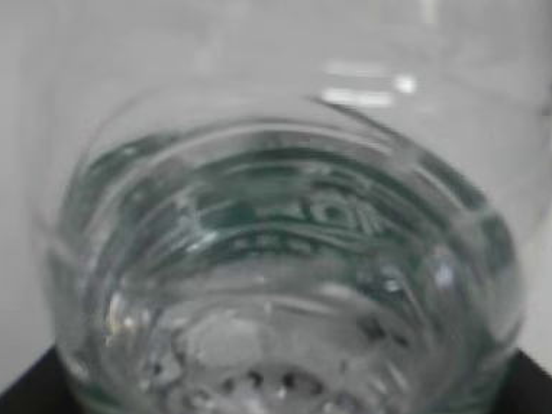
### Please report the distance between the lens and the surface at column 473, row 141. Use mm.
272 millimeters

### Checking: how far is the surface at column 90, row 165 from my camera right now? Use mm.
253 millimeters

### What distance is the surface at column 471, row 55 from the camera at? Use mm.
324 millimeters

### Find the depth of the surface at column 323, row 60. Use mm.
322 millimeters

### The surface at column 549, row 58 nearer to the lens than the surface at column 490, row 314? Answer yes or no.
no

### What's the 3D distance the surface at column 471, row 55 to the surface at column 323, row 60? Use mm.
68 millimeters

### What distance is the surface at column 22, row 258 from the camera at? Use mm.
218 millimeters

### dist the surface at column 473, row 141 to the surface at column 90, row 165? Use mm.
143 millimeters

